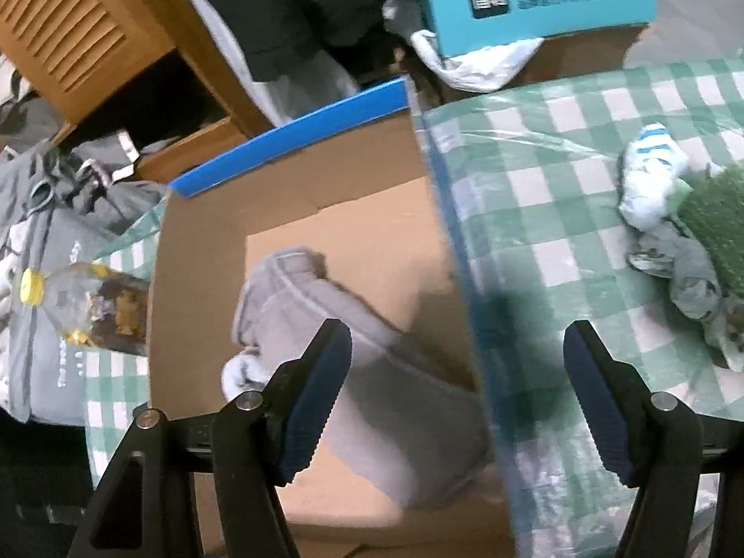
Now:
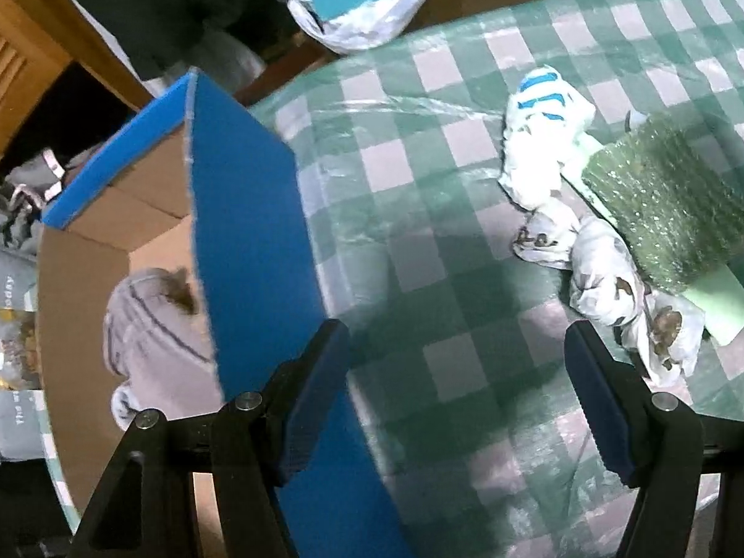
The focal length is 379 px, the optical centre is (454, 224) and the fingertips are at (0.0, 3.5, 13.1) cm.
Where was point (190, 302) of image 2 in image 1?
[333, 281]
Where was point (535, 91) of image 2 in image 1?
[650, 141]
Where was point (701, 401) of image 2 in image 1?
out of view
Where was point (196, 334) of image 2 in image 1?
[353, 310]
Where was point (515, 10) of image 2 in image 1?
[625, 73]
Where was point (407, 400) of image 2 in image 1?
[545, 374]
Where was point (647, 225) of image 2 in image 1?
[725, 246]
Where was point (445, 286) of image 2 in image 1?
[577, 284]
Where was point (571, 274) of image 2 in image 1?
[671, 280]
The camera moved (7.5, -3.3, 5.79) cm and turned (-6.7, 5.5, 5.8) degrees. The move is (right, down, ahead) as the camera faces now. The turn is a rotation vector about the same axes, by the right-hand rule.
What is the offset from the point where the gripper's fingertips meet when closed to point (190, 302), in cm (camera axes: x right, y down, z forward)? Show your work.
Match in image 1: (333, 281)
Lens distortion: too large to triangulate
Depth ≈ 23.9 cm
Right of the camera ≈ -20.6 cm
Down from the camera ≈ 6.1 cm
From the fingertips = (right, down, depth) - fingertips = (-20.6, 6.1, 23.9) - (0.0, 3.5, 13.1) = (-20.6, 2.6, 10.8) cm
Between the fingers? no
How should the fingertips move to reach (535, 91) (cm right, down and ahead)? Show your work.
Match in image 1: (650, 141)
Lens distortion: too large to triangulate
Depth ≈ 22.0 cm
Right of the camera ≈ 5.0 cm
Down from the camera ≈ -8.2 cm
From the fingertips = (right, down, depth) - fingertips = (5.0, -8.2, 22.0) - (0.0, 3.5, 13.1) = (5.0, -11.7, 8.9) cm
Between the fingers? no
